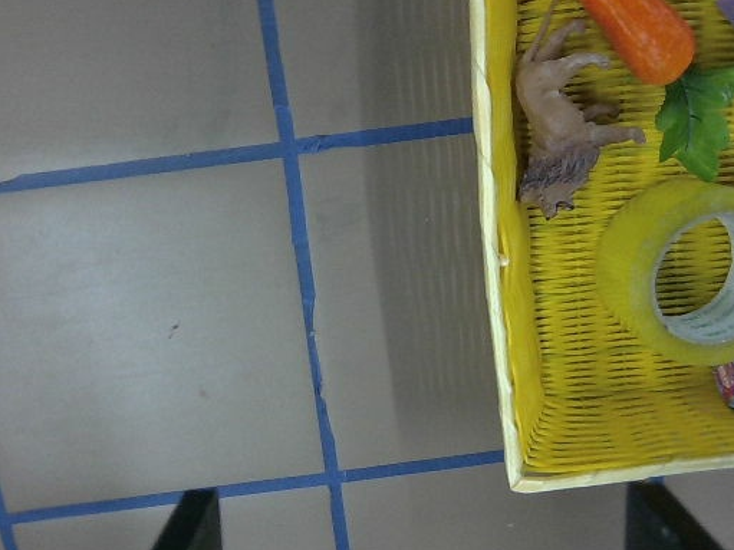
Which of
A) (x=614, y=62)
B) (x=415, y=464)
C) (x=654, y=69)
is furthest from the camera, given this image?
(x=415, y=464)

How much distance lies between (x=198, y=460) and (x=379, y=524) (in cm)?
14.2

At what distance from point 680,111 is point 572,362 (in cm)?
17.8

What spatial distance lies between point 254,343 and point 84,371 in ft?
0.394

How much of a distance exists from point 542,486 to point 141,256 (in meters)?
0.295

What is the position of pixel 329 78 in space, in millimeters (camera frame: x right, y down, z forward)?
(-23, -124, 417)

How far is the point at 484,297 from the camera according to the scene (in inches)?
18.02

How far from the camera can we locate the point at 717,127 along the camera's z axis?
385 mm

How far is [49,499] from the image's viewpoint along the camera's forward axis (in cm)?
48.8

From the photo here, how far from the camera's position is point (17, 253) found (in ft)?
1.446

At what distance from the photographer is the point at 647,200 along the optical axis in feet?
1.380

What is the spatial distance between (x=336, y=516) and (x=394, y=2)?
14.20 inches

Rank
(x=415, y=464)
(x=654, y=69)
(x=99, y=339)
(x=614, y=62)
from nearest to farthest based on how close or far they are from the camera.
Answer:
(x=654, y=69)
(x=614, y=62)
(x=99, y=339)
(x=415, y=464)

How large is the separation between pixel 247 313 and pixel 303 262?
0.053 m

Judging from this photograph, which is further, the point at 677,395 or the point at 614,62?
the point at 677,395

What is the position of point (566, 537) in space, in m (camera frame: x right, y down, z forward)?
(0.151, 0.199, 0.508)

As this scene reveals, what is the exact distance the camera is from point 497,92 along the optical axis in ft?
1.225

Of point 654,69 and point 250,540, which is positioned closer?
point 654,69

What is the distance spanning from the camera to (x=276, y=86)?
1.369 feet

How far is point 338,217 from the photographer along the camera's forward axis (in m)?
0.440

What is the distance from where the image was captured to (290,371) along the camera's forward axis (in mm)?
467

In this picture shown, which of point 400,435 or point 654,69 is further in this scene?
point 400,435

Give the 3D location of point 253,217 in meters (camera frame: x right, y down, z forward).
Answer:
(-0.075, -0.038, 0.439)
